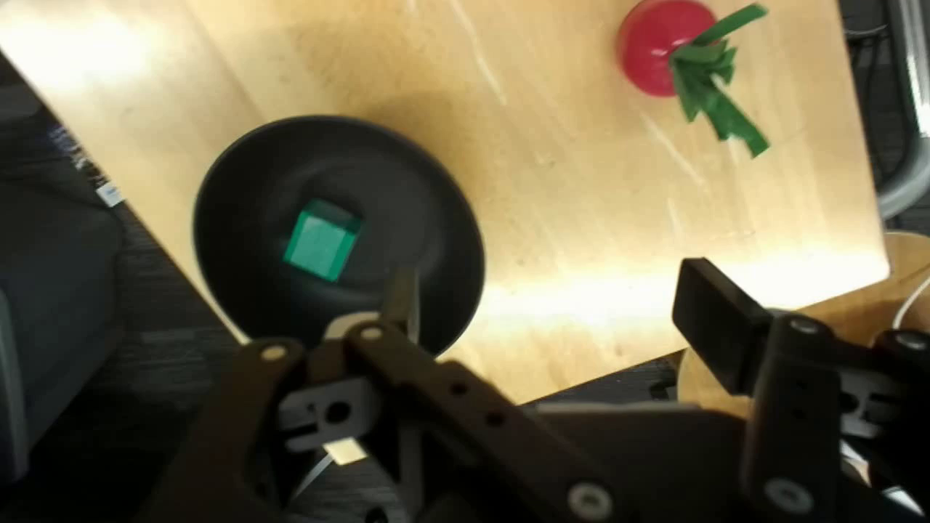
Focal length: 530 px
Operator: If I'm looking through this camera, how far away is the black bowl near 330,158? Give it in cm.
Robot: Approximately 34.4 centimeters.
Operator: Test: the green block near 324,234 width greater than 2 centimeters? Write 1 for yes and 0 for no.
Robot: 1
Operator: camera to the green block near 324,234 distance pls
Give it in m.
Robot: Approximately 0.346 meters.
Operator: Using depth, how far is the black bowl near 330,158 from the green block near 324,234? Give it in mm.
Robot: Approximately 49 millimeters.
